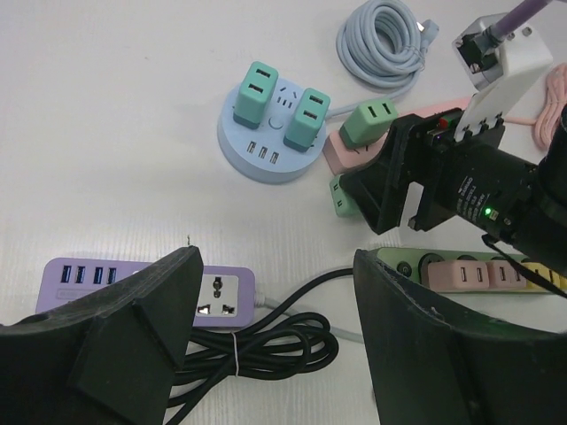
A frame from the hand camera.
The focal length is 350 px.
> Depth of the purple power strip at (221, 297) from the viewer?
The distance from the camera to the purple power strip at (221, 297) is 283 mm.
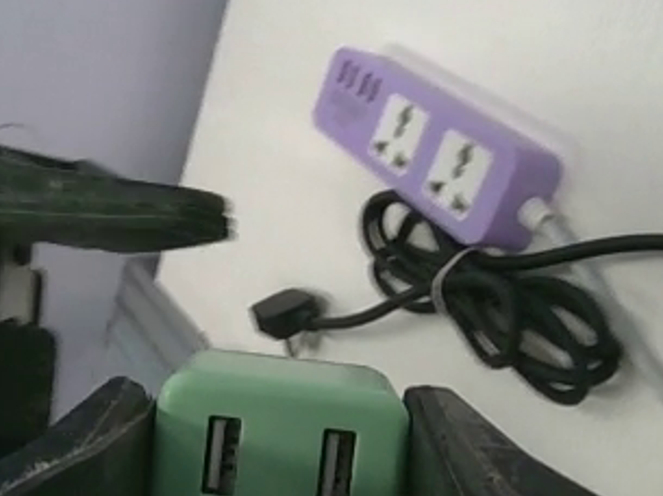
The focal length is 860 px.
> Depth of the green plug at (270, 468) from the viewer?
The distance from the camera to the green plug at (270, 468) is 123 mm.
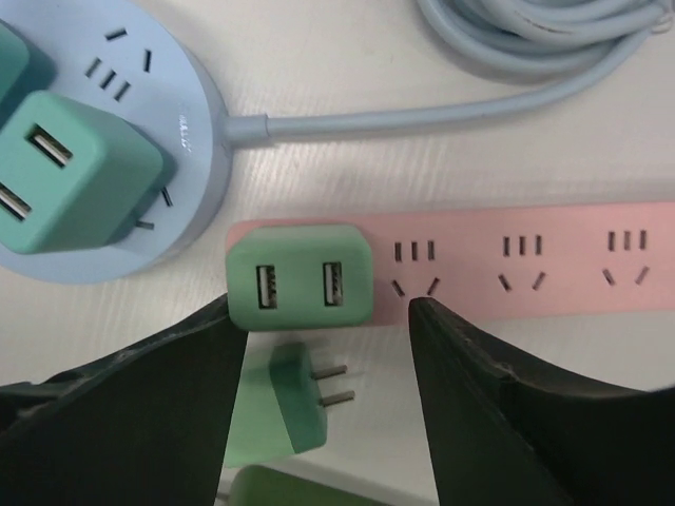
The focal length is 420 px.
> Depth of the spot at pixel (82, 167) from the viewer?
The distance from the camera to the spot at pixel (82, 167) is 104 mm.
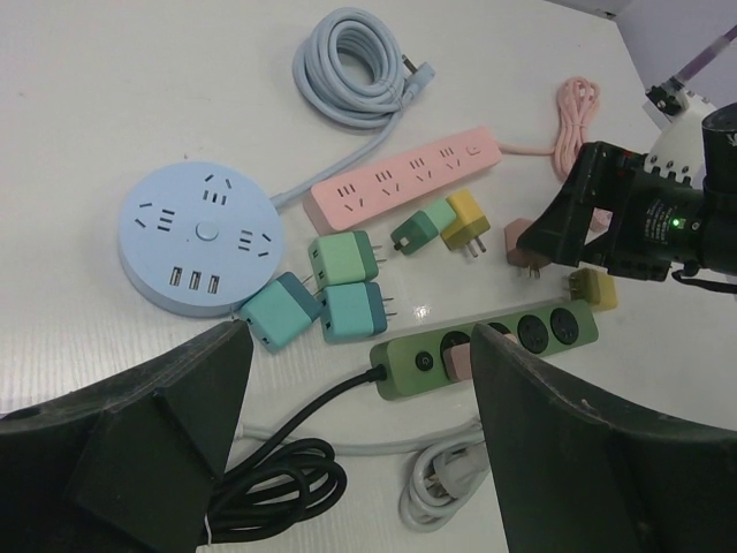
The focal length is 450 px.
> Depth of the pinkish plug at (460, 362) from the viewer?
The distance from the camera to the pinkish plug at (460, 362) is 348 mm.
